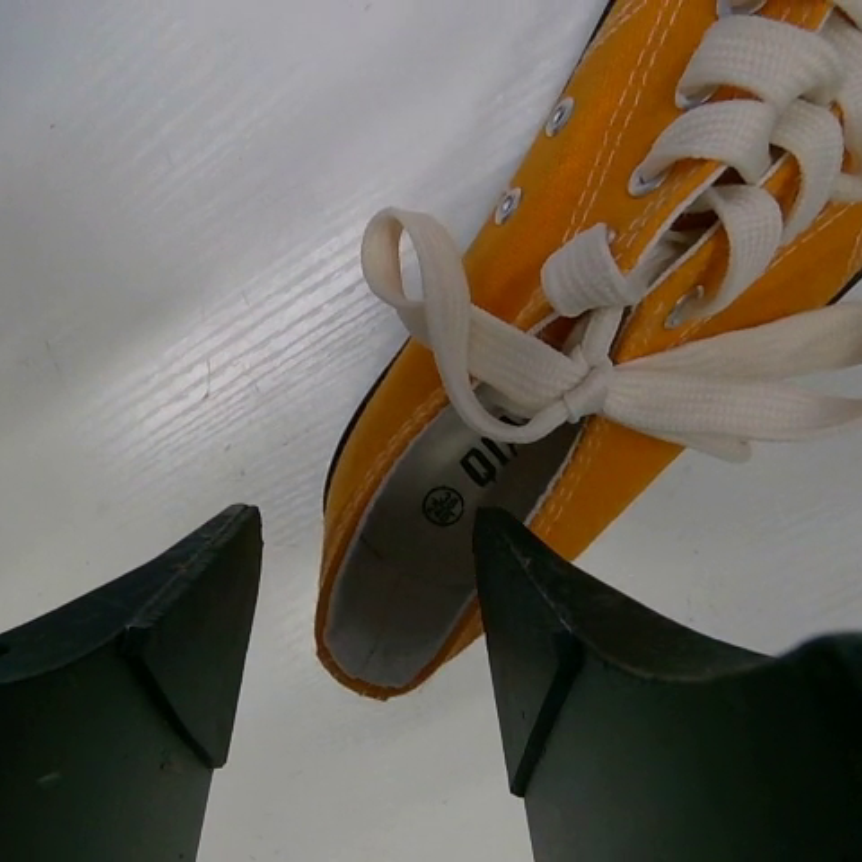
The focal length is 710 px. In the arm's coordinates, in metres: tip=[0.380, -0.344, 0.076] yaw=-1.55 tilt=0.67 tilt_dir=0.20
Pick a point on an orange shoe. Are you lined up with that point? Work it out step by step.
Orange shoe: at (730, 160)
Where the gripper would land if lowered straight down: (365, 517)
Error right in the image: about 0.061 m
Error up in the image: about 0.068 m
Image right, in the arm's axes = (cos(yaw), sin(yaw)) = (cos(-1.55), sin(-1.55)) = (0.021, -1.000)
Image up, in the arm's axes = (-sin(yaw), cos(yaw)) = (1.000, 0.021)
Move = error right * image right + error up * image up = 0.061 * (0.021, -1.000) + 0.068 * (1.000, 0.021) = (0.069, -0.060) m
New position = tip + move = (0.380, -0.344) + (0.069, -0.060) = (0.449, -0.404) m
Distance to move = sqrt(0.069^2 + (-0.060)^2) = 0.091 m
Lined up (within 0.02 m)? 0.091 >= 0.02, so no
